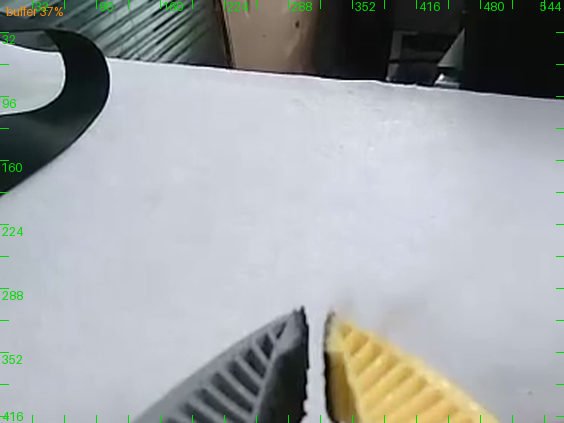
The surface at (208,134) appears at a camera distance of thirty-seven centimetres.
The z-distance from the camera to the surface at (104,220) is thirty-two centimetres.
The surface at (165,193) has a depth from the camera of thirty-three centimetres.
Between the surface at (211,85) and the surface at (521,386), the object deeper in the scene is the surface at (211,85).
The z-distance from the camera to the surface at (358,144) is thirty-six centimetres.
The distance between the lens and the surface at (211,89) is forty centimetres.
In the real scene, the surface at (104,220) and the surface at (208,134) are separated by eight centimetres, point to point.
